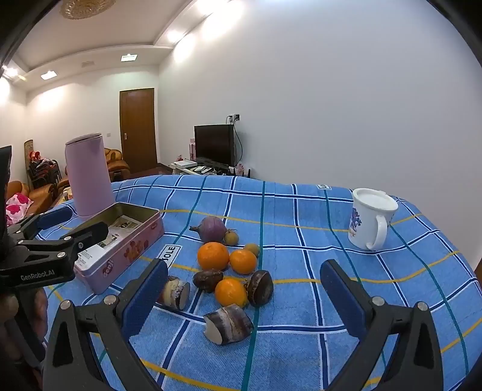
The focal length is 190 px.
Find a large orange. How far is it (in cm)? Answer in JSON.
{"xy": [213, 254], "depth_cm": 25.1}
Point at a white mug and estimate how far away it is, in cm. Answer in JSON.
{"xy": [374, 209], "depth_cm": 25.7}
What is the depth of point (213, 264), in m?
0.25
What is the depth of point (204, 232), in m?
0.30
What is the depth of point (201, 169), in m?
2.10
